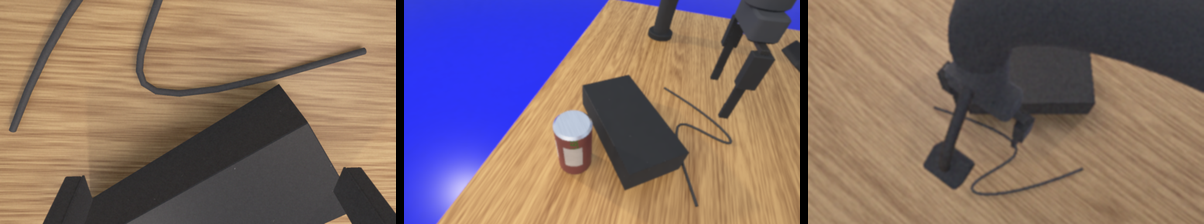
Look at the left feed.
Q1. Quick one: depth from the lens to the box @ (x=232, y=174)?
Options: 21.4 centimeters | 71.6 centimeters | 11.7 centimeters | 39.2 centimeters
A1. 21.4 centimeters

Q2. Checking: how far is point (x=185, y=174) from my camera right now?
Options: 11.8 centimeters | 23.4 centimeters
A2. 23.4 centimeters

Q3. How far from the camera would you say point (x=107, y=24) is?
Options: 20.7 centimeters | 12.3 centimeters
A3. 20.7 centimeters

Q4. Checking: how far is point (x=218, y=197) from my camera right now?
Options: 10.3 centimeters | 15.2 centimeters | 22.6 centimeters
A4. 22.6 centimeters

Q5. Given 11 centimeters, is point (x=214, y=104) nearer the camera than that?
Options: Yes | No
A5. No

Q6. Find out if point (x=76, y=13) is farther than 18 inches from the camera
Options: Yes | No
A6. No

